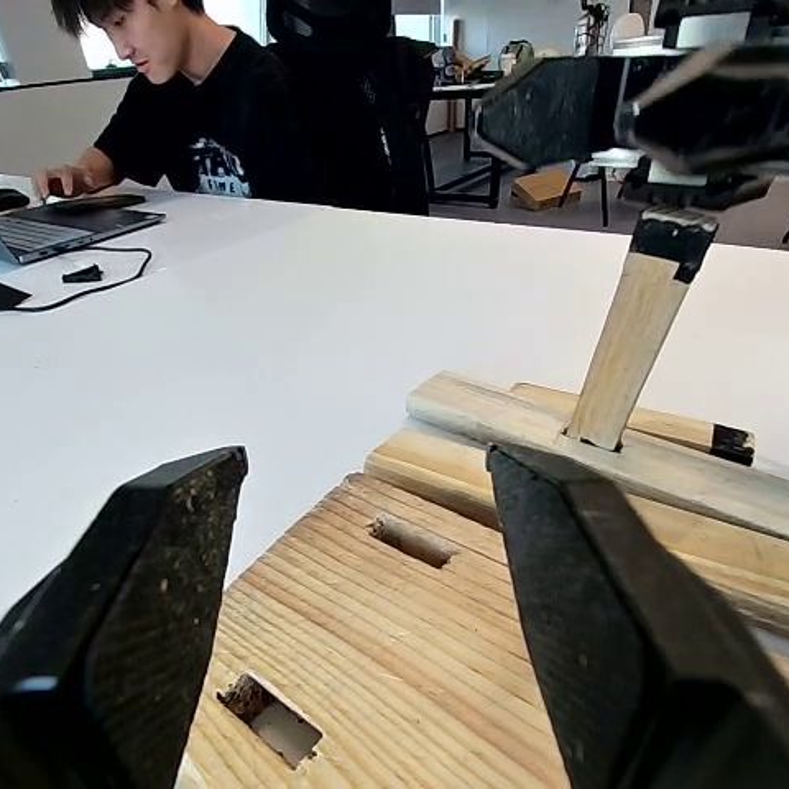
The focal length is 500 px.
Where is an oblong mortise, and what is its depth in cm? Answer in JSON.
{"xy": [429, 549], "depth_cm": 21.6}
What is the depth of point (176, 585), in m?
0.070
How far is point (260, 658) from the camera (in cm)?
17.9
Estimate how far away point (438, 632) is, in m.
0.183
